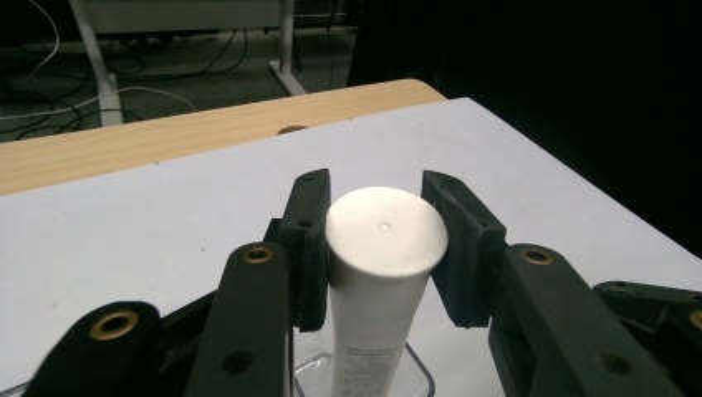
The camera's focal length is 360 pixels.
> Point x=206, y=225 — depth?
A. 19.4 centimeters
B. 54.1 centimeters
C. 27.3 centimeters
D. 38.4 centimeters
C
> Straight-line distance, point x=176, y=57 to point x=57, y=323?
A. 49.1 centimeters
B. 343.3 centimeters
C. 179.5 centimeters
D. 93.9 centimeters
C
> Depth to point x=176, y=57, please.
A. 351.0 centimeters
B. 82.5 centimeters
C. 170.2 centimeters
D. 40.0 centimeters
C
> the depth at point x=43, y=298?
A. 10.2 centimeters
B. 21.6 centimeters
B
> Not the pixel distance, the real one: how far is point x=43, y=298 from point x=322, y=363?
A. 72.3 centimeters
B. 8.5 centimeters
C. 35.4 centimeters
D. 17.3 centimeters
D
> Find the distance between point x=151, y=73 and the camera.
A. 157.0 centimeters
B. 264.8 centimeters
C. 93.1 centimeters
A
